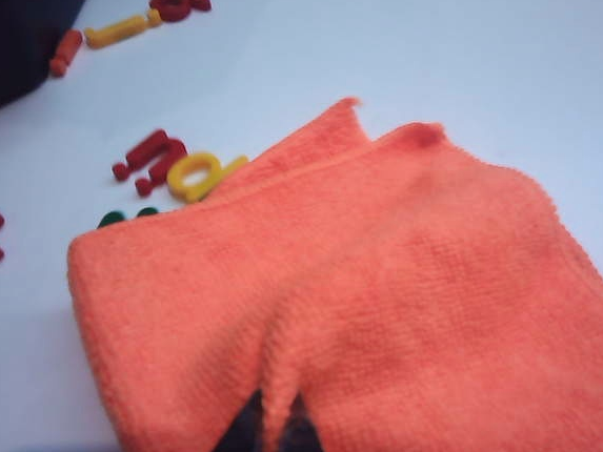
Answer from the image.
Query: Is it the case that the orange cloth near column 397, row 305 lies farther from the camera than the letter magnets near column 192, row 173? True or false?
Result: False.
